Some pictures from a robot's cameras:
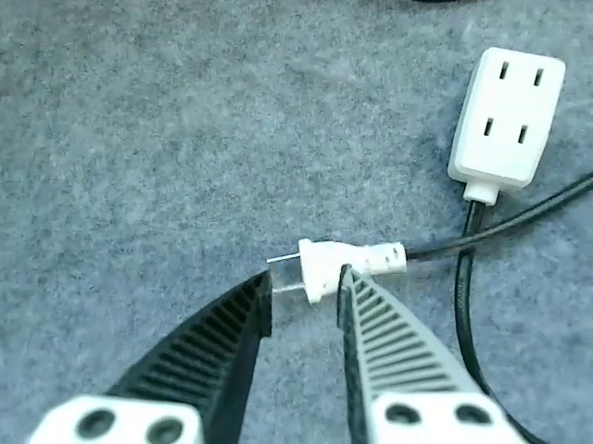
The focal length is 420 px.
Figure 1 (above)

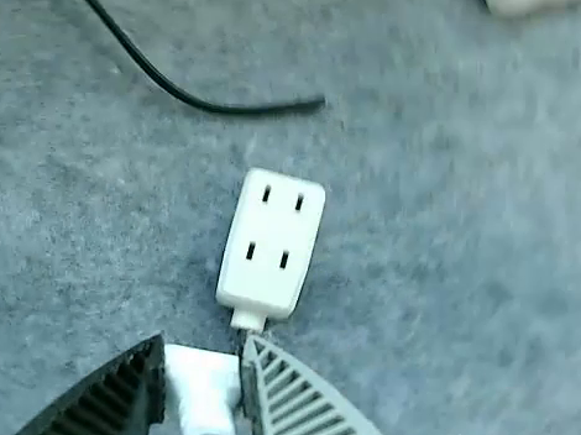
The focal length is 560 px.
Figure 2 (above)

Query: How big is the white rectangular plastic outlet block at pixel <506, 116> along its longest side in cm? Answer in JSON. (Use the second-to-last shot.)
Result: {"answer_cm": 5.7}
